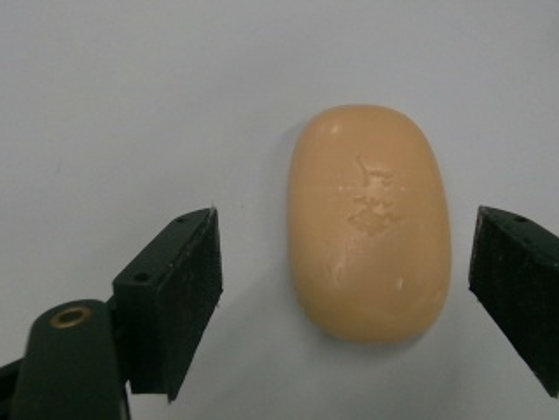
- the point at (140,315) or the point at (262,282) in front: The point at (140,315)
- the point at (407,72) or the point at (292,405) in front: The point at (292,405)
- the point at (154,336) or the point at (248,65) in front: The point at (154,336)
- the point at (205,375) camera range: 13.2 centimeters
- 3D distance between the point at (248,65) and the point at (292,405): 14.9 centimeters
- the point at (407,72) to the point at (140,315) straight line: 16.6 centimeters
